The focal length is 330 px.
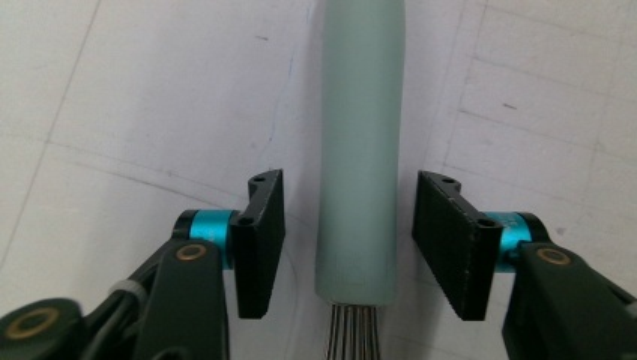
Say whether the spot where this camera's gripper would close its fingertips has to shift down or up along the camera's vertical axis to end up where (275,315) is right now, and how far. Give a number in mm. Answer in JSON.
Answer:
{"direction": "down", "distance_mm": 37}

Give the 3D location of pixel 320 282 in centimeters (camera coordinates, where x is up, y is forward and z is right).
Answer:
(-2.7, 8.7, 0.1)

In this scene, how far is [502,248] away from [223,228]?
0.062 meters

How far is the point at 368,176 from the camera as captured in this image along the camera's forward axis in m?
0.086

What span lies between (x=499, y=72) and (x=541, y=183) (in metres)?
0.041

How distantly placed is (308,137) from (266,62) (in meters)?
0.030

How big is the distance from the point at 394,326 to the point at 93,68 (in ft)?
0.446

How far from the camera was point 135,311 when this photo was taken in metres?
0.059

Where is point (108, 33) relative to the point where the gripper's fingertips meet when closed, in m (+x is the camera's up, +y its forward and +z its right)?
(0.059, 0.001, -0.084)

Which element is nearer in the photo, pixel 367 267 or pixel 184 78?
pixel 367 267

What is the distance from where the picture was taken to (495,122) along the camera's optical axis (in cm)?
11.1

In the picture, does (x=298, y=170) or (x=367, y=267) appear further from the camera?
(x=298, y=170)

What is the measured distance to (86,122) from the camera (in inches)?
4.43

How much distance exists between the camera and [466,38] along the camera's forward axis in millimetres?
113

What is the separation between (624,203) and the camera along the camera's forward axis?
4.27 inches

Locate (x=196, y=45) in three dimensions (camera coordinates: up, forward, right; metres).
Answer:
(0.047, 0.114, -0.043)

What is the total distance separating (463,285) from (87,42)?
0.462 feet

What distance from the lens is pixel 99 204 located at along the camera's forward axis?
0.362 ft

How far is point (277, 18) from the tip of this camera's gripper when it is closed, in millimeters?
69

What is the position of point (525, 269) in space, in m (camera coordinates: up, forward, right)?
(-0.017, 0.062, 0.039)

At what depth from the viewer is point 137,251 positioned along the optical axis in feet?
0.358

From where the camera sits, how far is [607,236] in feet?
0.354

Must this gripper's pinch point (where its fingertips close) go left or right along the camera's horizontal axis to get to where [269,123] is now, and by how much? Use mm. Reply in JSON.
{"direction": "left", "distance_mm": 26}

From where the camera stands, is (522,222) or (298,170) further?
(298,170)
